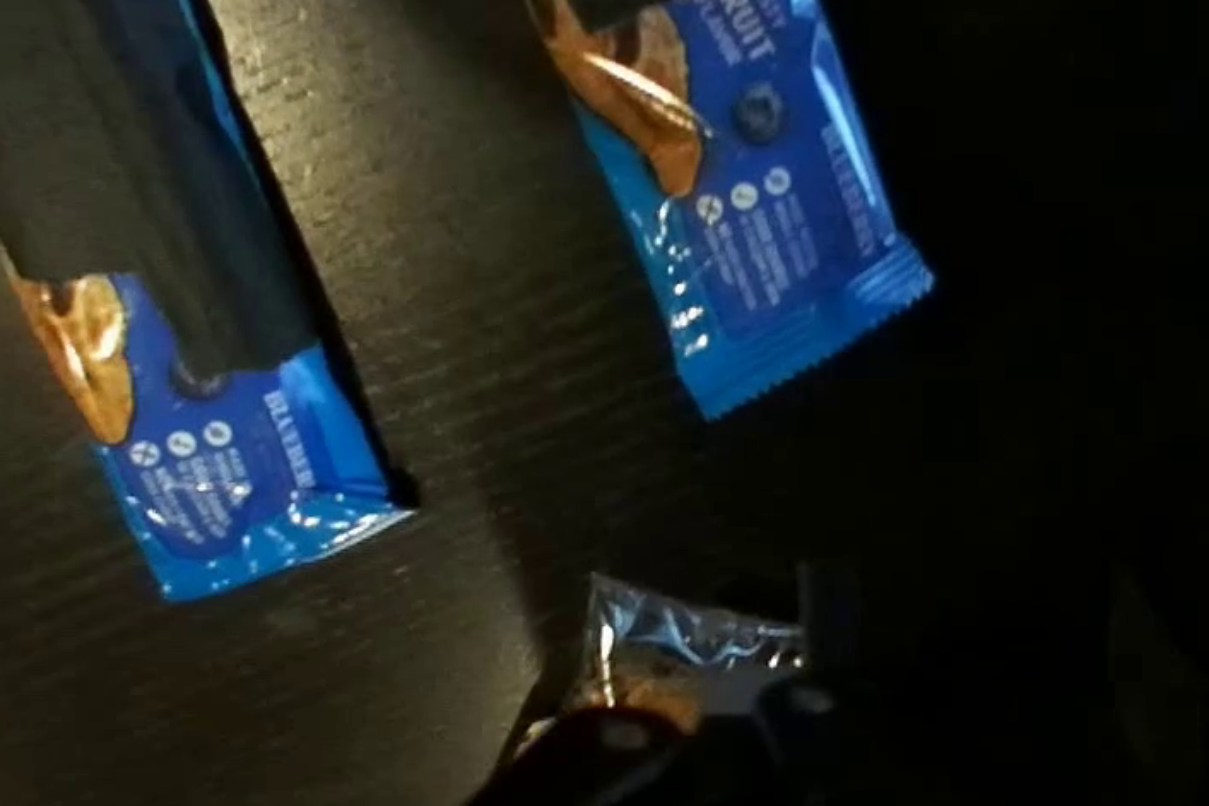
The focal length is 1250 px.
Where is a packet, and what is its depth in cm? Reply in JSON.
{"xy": [710, 88], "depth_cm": 19.8}
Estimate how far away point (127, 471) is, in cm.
21.8
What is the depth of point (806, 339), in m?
0.222
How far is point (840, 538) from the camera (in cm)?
26.7
